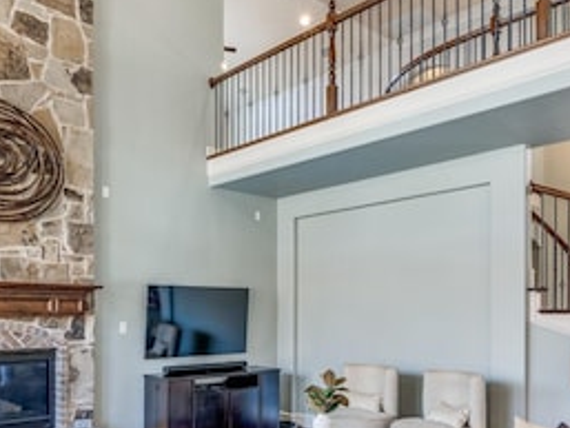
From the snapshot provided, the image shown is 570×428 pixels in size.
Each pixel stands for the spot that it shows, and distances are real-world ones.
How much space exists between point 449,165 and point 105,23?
3649mm

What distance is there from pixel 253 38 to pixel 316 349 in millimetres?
5129

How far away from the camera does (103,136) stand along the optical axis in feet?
20.1

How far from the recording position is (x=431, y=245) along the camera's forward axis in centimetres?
611

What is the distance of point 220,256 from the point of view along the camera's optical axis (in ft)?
22.9

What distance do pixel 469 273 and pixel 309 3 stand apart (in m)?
4.78

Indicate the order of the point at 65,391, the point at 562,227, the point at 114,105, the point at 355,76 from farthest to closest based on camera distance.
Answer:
the point at 355,76, the point at 562,227, the point at 114,105, the point at 65,391

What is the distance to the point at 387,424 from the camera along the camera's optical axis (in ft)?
17.1

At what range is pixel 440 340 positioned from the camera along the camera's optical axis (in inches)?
232

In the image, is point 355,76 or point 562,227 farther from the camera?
point 355,76

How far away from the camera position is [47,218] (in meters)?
5.45

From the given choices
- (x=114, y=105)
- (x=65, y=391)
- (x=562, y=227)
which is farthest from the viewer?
(x=562, y=227)

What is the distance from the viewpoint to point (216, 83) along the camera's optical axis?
7121 millimetres

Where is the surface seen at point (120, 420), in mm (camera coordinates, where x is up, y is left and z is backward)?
(-2064, 1637, -5734)

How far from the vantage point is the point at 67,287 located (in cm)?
534

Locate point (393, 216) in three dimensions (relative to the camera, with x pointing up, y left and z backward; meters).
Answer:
(-0.07, -1.15, -6.50)

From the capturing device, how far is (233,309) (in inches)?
270

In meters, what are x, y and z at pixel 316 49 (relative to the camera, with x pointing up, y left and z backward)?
(2.36, -0.46, -9.59)

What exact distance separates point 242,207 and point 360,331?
203 centimetres

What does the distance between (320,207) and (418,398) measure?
2440 millimetres

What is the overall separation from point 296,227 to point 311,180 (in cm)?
91

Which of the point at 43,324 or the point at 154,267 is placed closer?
the point at 43,324

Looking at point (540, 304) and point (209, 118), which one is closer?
point (540, 304)
